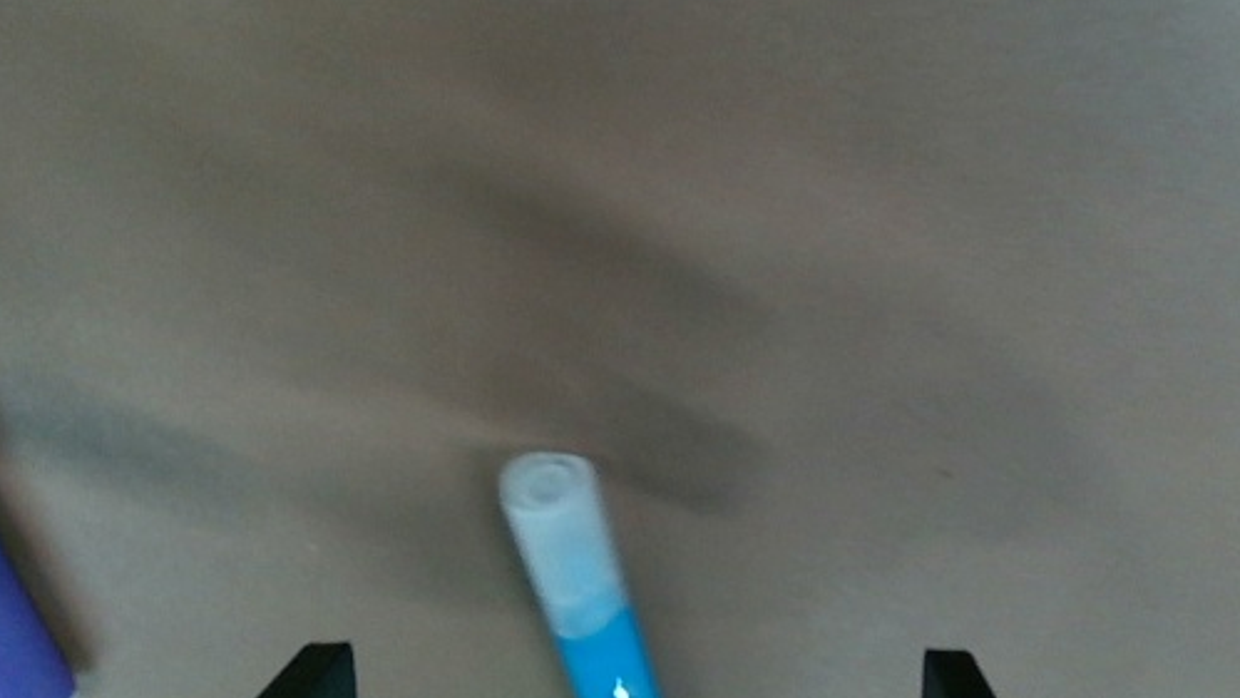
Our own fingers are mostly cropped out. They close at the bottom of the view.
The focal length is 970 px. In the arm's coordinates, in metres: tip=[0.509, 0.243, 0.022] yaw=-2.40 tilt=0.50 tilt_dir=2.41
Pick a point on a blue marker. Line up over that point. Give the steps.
Blue marker: at (550, 498)
Spot straight below the gripper: (649, 557)
Error right in the picture ~ -0.017 m
Error up in the picture ~ 0.022 m
Picture right, in the arm's axes = (cos(yaw), sin(yaw)) = (cos(-2.40), sin(-2.40)) = (-0.737, -0.675)
Picture up, in the arm's axes = (-sin(yaw), cos(yaw)) = (0.675, -0.737)
Move = error right * picture right + error up * picture up = -0.017 * (-0.737, -0.675) + 0.022 * (0.675, -0.737) = (0.027, -0.005) m
New position = tip + move = (0.509, 0.243) + (0.027, -0.005) = (0.536, 0.238) m
Length of the move = sqrt(0.027**2 + (-0.005)**2) = 0.027 m
Lined up before the move (within 0.02 m)? 0.027 >= 0.02, so no
